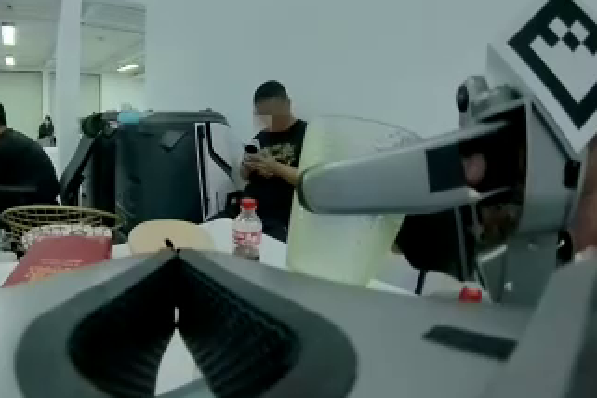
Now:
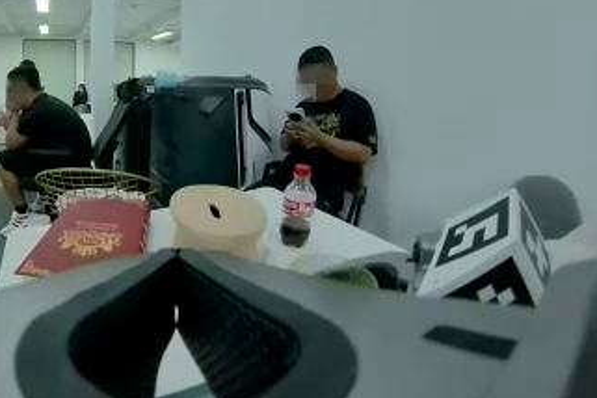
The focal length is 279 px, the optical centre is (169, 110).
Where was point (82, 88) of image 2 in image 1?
[48, 120]
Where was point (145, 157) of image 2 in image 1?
[111, 191]
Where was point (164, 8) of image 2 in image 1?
[128, 41]
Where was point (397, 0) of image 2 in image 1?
[344, 35]
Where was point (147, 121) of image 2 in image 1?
[112, 156]
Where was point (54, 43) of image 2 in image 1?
[20, 74]
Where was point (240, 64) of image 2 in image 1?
[201, 98]
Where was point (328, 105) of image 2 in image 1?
[283, 135]
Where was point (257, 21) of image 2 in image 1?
[216, 56]
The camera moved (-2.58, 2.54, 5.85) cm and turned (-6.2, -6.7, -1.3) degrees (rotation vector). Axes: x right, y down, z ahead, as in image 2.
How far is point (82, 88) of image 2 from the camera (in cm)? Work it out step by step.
Match in image 1: (48, 120)
Lens distortion: small
Corrected for the turn = (48, 120) rotated by (6.2, 6.7, 1.3) degrees = (85, 88)
Parallax in x = 85 - 82 = 3 px, too small to triangulate
Depth by eye: about 632.2 cm
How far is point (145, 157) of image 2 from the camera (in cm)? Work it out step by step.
Match in image 1: (111, 191)
Lens distortion: small
Corrected for the turn = (111, 191) rotated by (6.2, 6.7, 1.3) degrees = (144, 157)
Parallax in x = 144 - 145 = -1 px, too small to triangulate
Depth by eye: about 206.9 cm
